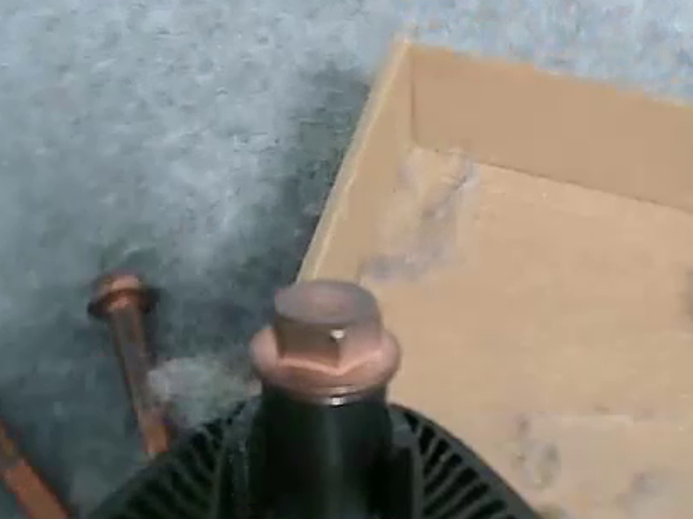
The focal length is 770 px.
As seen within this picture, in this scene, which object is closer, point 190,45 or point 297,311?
point 297,311

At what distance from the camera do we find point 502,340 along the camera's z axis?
0.239 metres

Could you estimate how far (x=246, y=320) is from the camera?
24.6 cm

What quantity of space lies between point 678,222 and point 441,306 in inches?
3.47

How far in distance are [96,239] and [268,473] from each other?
0.549 feet

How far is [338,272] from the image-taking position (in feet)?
0.723

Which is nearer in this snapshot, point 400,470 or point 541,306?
point 400,470

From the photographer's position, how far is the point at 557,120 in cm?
24.5

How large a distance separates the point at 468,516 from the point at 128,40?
263 mm

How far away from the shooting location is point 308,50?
0.305 metres

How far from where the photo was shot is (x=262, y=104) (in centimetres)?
29.1

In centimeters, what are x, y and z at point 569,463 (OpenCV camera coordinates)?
(6.4, 5.9, 22.0)

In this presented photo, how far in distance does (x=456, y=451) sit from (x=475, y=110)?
0.161 metres

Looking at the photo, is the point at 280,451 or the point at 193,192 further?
the point at 193,192

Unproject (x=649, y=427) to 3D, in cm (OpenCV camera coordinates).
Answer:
(8.9, 5.0, 22.5)

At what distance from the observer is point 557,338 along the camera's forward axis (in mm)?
239

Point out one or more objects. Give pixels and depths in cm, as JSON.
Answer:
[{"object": "cardboard box", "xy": [617, 140], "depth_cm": 24.3}]

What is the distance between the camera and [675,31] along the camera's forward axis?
1.017 feet
